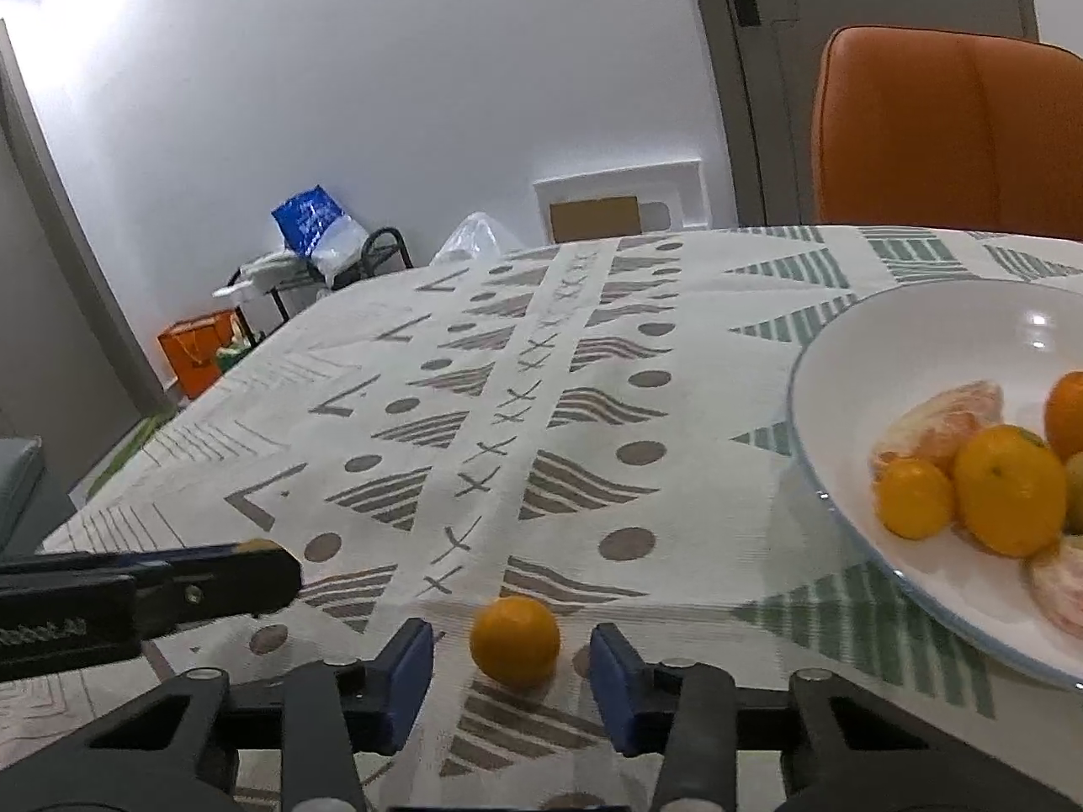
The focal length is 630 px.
Q1. Edge to edge, how wide is the small orange at pixel <514, 640> (millimetres)?
A1. 25 millimeters

Q2. Find which of the white bowl at pixel <914, 350> and the small orange at pixel <514, 640> lies farther from the camera.
A2. the white bowl

